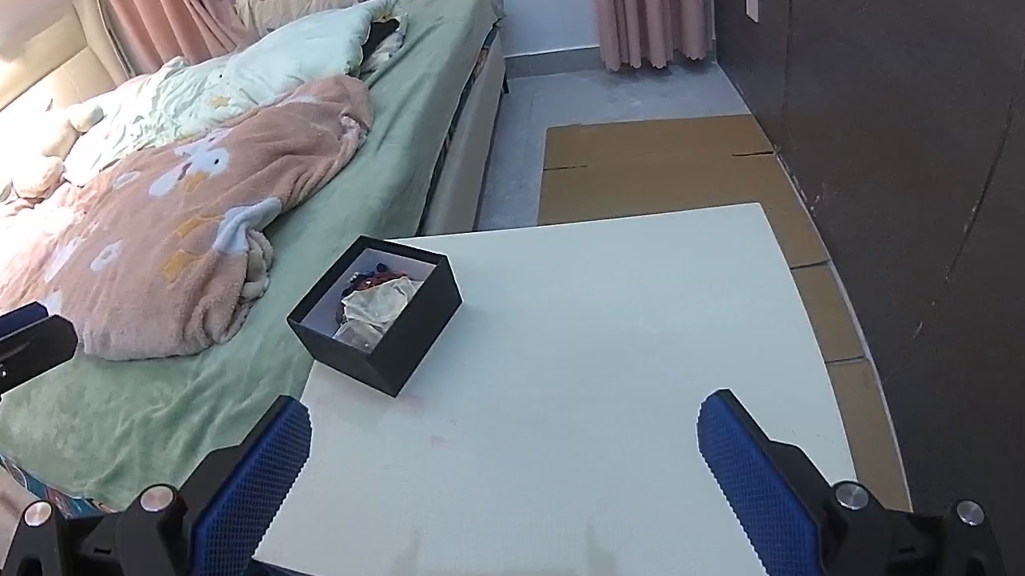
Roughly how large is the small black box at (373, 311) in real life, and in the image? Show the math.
Actual size ≈ 13.2 cm
Edges: (334, 367), (418, 249)
Apparent size = √((418 − 334)² + (367 − 249)²) = 145 px
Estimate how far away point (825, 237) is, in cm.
95.1
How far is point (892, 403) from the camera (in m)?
0.641
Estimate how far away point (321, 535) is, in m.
0.306
